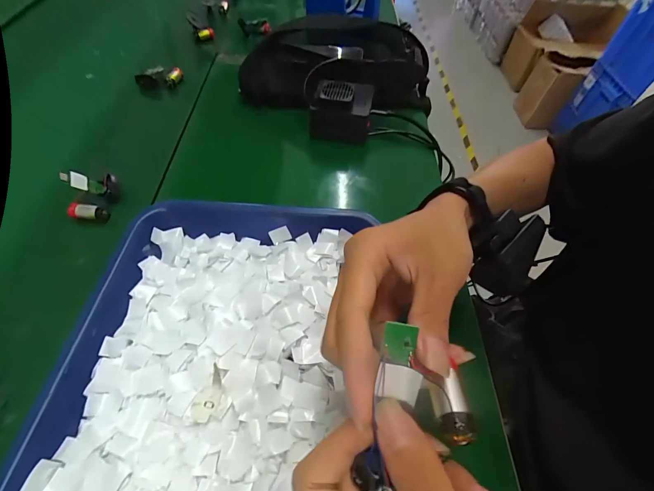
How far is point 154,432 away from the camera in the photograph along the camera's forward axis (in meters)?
0.231

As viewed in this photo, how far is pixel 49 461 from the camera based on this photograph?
0.215 meters

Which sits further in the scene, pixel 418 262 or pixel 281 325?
pixel 281 325

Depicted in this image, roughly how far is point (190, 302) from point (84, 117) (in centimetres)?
45.6

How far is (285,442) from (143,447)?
3.89 inches

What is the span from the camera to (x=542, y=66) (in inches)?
67.07

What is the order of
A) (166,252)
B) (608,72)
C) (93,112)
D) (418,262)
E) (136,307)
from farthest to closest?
(608,72) → (93,112) → (166,252) → (136,307) → (418,262)

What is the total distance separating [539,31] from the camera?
1905 millimetres

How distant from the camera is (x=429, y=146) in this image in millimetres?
438

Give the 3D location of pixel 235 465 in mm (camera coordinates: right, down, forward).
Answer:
(-62, 149, 220)

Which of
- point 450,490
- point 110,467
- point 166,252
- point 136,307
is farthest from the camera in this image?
point 166,252

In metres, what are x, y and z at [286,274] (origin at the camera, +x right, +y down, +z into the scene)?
(-0.038, 0.028, 0.306)

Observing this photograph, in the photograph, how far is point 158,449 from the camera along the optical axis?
225 mm

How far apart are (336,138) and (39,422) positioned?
400 millimetres

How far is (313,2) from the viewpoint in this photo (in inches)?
25.26

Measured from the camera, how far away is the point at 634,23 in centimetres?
127.8

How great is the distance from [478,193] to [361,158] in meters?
0.260

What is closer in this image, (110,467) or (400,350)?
(400,350)

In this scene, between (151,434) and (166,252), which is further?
(166,252)

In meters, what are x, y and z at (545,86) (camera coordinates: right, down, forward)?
(1.096, -0.794, 1.616)

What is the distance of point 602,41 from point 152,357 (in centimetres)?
273.7

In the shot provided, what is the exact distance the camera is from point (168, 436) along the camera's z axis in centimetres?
23.0

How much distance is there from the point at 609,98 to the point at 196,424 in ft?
6.194
